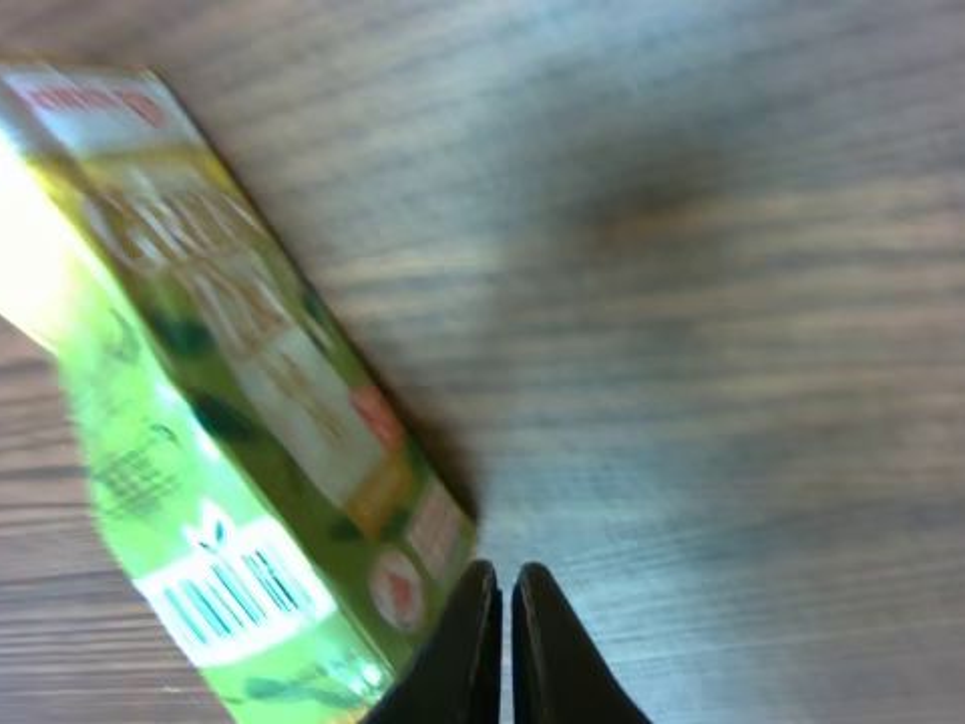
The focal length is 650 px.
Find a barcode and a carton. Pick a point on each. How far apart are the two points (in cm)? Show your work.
Barcode: at (238, 594), depth ≈ 11.2 cm
Carton: at (282, 523), depth ≈ 10.8 cm
Offset across the image ≈ 1.6 cm
Depth offset = 11.2 − 10.8 = 0.4 cm
Distance = √(offset across the image² + depth offset²) = √(1.6² + 0.4²) = 1.6 cm
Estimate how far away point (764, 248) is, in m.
0.134
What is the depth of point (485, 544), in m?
0.167
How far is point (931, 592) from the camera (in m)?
0.153
